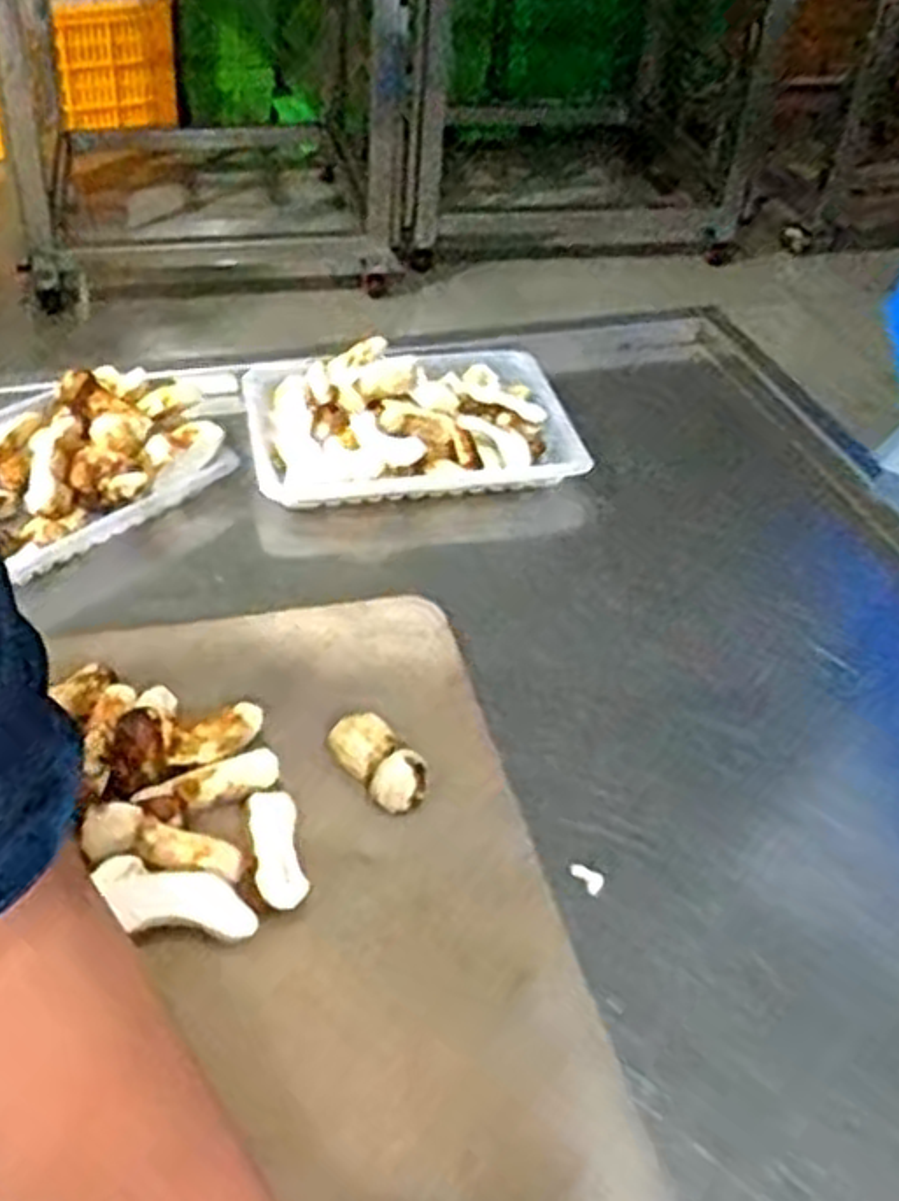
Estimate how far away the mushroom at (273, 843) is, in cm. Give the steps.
Endpoints: (266, 792), (286, 912)
True span ≈ 5.3 cm
Span in pixels = √((286 - 266)² + (912 - 792)²) = 122 px
Focal length ≈ 1120 px
Depth = focal length · true span / span in pixels = 1120 · 5.3 / 122 = 48.7 cm
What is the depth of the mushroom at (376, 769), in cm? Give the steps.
Endpoints: (341, 717), (419, 804)
True span ≈ 5.5 cm
Span in pixels = √((419 - 341)² + (804 - 717)²) = 117 px
Depth = focal length · true span / span in pixels = 1120 · 5.5 / 117 = 52.6 cm
